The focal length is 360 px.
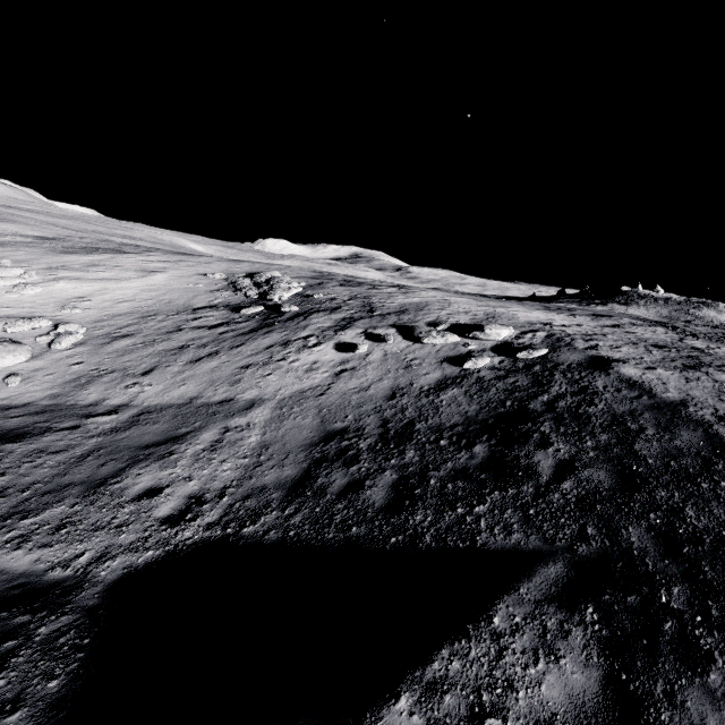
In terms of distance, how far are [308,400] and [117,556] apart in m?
5.83

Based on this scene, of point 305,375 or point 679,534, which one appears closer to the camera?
point 679,534

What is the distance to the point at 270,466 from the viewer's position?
838cm

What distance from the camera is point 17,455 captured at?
28.5 feet

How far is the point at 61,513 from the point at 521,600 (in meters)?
8.23

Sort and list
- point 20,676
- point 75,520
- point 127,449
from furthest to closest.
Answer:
point 127,449 → point 75,520 → point 20,676

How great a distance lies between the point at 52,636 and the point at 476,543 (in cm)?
621

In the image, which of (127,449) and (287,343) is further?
(287,343)

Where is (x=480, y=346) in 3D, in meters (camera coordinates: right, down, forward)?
(4.36, -0.61, 13.36)

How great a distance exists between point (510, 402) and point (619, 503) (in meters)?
3.72

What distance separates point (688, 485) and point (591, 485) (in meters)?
1.55

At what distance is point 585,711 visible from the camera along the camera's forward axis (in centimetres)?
382

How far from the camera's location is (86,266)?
75.8ft

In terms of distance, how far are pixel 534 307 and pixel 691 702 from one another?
27.9m

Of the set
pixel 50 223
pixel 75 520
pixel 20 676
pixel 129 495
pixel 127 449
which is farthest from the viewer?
pixel 50 223

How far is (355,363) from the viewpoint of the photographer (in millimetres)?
12836

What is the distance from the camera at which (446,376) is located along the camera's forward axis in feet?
37.7

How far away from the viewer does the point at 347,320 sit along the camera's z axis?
53.6 feet

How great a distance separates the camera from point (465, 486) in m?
7.16

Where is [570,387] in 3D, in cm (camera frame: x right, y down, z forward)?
(582, 71, 1016)

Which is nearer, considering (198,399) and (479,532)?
(479,532)

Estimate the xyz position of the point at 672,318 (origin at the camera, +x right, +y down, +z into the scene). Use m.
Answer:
(44.63, -6.28, 52.22)

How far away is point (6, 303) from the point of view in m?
17.6
